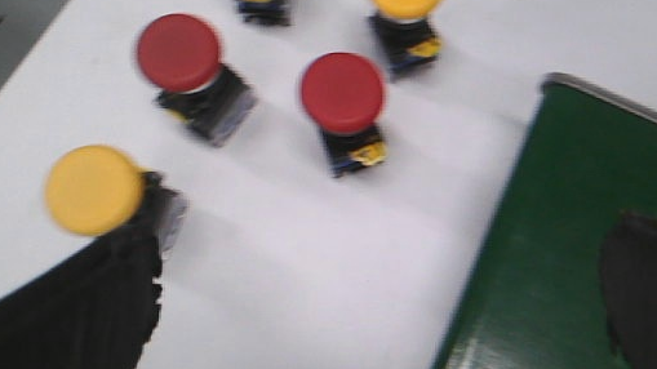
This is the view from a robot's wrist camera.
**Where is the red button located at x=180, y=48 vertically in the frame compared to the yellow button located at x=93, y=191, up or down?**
up

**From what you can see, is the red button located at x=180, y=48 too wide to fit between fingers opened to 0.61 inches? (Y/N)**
Y

